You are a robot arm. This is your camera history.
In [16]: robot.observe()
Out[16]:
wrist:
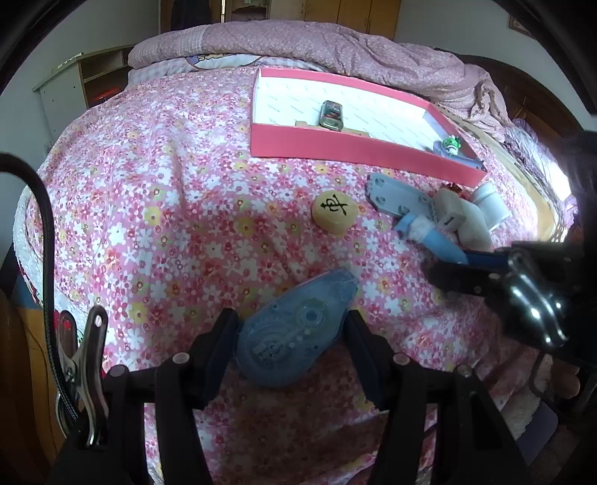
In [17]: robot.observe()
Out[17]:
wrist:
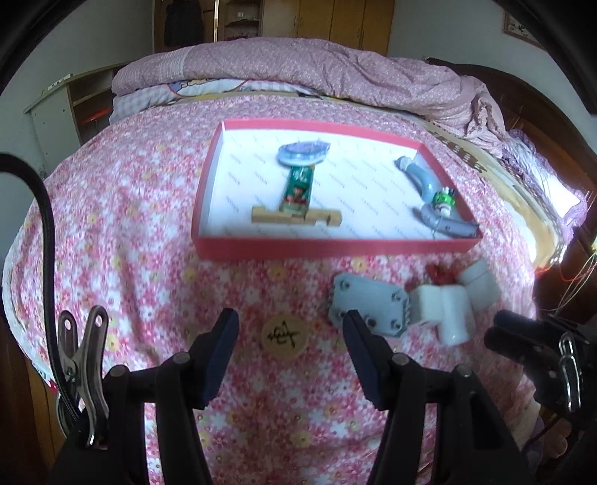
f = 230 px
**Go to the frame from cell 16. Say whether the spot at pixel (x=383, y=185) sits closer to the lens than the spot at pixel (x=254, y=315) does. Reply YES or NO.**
NO

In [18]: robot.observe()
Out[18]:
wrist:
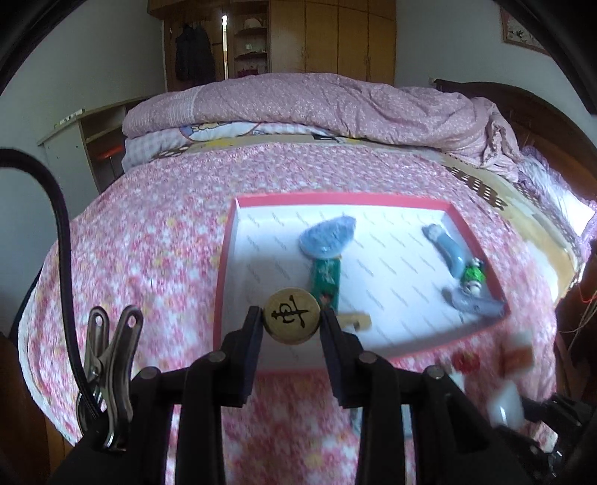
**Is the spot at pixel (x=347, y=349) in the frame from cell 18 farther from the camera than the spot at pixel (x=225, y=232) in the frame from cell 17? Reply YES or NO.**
NO

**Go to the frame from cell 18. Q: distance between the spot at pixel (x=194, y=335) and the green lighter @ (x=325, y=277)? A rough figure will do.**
about 121mm

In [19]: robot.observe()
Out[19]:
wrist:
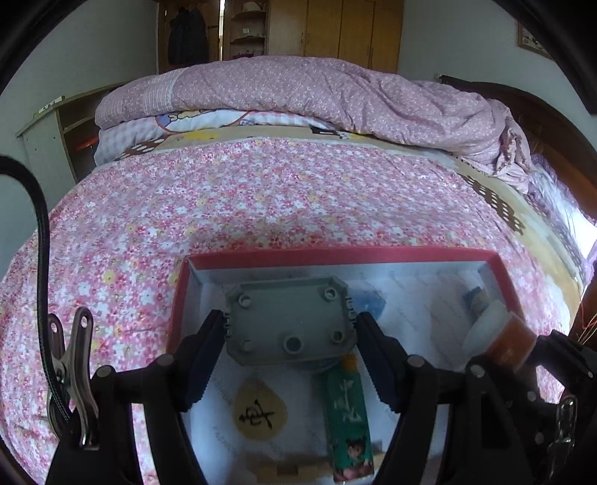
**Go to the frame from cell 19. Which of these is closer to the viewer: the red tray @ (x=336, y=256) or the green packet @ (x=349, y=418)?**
the green packet

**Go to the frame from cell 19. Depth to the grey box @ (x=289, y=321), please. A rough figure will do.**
about 112mm

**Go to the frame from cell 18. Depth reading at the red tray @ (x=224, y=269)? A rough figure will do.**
about 186mm

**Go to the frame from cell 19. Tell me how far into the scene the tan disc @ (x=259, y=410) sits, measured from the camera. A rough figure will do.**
about 100mm

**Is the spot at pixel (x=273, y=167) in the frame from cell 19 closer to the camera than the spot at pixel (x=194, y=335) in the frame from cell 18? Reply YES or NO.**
NO

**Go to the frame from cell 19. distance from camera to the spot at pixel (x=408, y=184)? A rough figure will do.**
about 345mm

